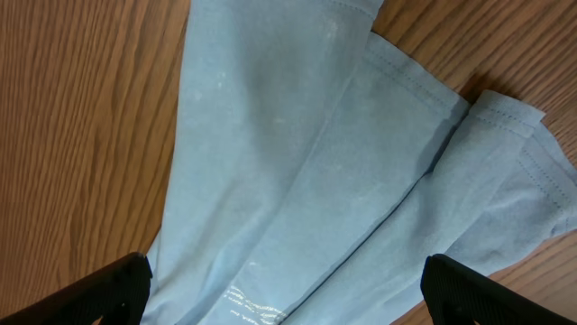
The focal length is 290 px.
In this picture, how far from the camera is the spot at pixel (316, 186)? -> 8.3 inches
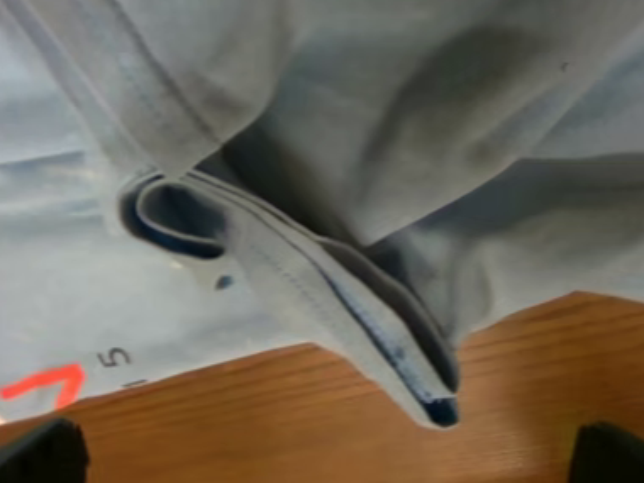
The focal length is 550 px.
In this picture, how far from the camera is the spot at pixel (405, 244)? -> 6.5 inches
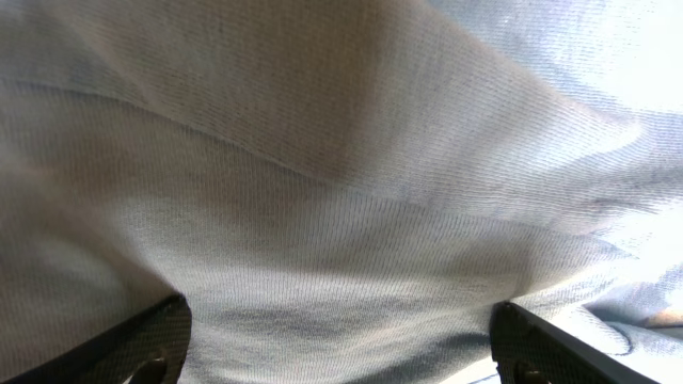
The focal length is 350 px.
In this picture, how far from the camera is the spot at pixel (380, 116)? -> 2.8 inches
